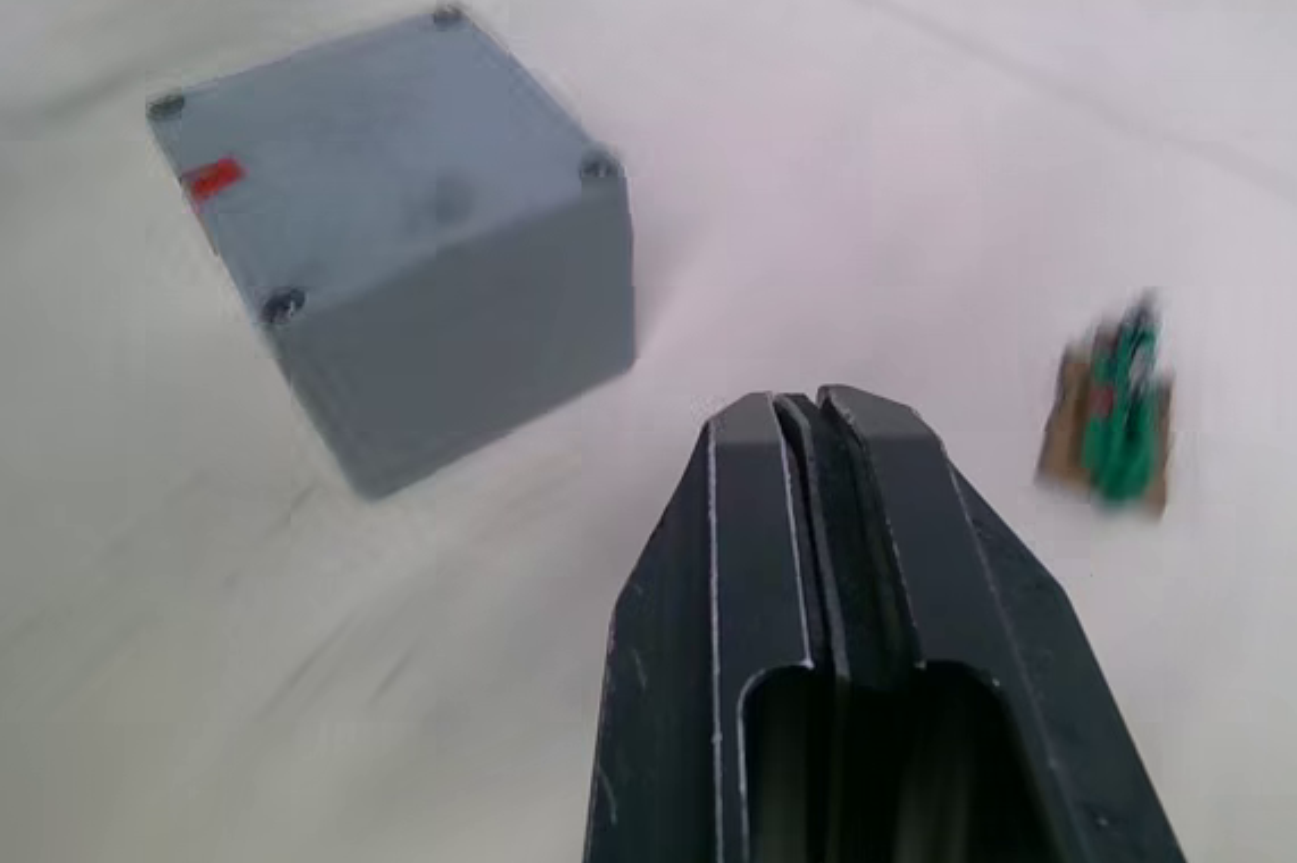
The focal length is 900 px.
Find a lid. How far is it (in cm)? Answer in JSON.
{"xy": [375, 135], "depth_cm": 17.2}
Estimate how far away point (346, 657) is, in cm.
16.2
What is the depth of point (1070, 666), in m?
0.063
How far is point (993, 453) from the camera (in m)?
0.196
